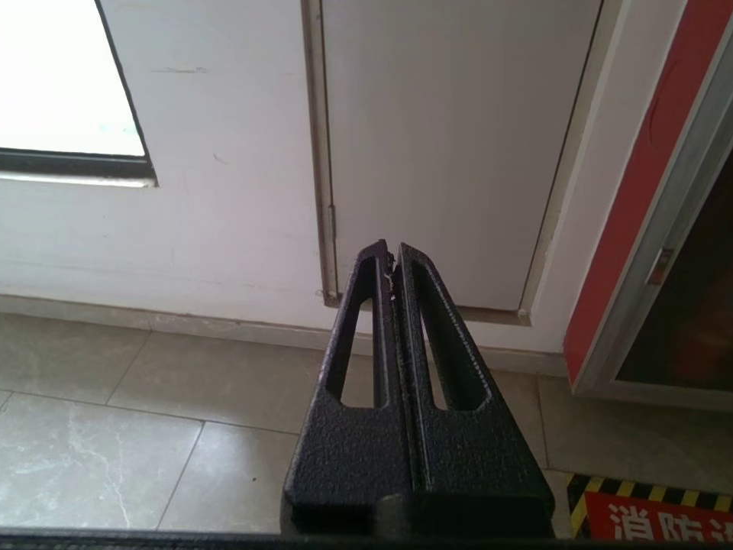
<question>Find any floor tiles and give the pixel.</question>
<answer>(49, 428)</answer>
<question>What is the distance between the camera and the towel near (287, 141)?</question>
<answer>This photo doesn't show any towel.</answer>
<question>Which one is farther, camera-wise: the surface at (153, 352) or the surface at (711, 242)?</question>
<answer>The surface at (153, 352)</answer>
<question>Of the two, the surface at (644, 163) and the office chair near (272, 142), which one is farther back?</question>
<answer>I'd need a view that shows the office chair, and this one doesn't.</answer>
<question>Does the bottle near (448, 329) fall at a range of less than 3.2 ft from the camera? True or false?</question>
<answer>I can't find the bottle in this picture.</answer>
